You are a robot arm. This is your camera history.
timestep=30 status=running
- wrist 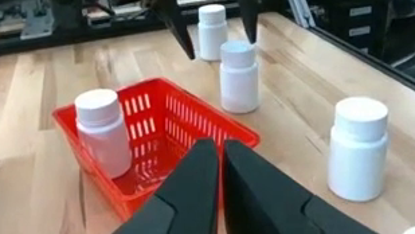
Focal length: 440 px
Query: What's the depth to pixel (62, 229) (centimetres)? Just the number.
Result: 34.6
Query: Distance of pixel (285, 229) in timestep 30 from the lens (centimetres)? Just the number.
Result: 6.5
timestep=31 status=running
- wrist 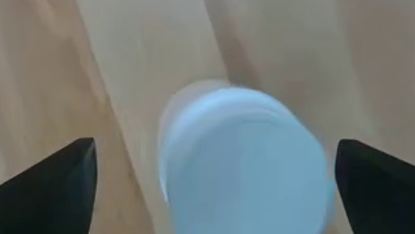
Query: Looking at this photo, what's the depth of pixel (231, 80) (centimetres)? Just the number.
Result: 16.0
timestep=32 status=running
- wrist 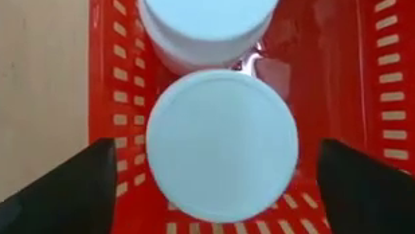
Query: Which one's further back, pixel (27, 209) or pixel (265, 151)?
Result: pixel (265, 151)
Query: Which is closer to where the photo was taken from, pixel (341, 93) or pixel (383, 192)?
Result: pixel (383, 192)
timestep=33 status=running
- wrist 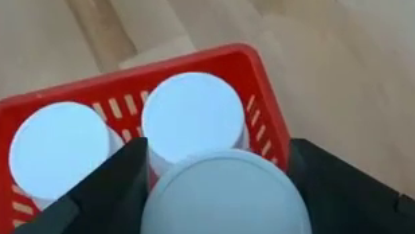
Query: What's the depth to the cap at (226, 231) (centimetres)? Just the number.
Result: 9.0
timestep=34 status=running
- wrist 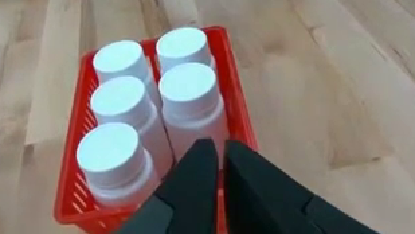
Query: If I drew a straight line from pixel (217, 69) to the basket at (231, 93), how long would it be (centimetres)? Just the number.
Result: 3.4
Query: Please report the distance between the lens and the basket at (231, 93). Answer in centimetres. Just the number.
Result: 29.1
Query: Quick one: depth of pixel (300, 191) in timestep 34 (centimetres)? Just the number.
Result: 7.8
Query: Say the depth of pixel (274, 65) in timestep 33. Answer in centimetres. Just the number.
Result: 24.1
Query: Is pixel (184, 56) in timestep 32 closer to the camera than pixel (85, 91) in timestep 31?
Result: Yes
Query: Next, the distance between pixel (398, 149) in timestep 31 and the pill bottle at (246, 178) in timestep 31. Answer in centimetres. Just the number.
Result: 9.4
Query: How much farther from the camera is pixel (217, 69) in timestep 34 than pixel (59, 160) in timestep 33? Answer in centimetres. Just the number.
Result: 17.6
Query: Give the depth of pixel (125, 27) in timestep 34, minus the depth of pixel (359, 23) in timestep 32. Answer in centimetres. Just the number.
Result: 28.0
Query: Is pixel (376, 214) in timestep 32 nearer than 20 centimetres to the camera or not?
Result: Yes
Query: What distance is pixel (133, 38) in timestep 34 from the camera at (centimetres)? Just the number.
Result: 44.2
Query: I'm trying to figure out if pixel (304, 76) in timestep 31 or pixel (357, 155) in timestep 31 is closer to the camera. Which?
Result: pixel (357, 155) in timestep 31
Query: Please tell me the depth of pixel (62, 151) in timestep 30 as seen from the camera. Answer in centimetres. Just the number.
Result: 43.6
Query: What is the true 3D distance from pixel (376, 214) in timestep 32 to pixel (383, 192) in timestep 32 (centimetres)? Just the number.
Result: 0.5
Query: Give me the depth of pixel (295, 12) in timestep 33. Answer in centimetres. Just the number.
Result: 25.5
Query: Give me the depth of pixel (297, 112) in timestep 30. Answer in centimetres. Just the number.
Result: 47.7
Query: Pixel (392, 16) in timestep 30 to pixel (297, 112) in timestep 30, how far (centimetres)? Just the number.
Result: 59.9
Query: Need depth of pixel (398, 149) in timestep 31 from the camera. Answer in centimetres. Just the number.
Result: 17.2
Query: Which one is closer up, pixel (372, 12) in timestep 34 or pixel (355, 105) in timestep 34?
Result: pixel (355, 105) in timestep 34
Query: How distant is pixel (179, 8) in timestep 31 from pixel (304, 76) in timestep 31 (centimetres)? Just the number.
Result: 5.2
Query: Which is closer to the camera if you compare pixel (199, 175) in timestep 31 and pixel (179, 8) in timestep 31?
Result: pixel (199, 175) in timestep 31
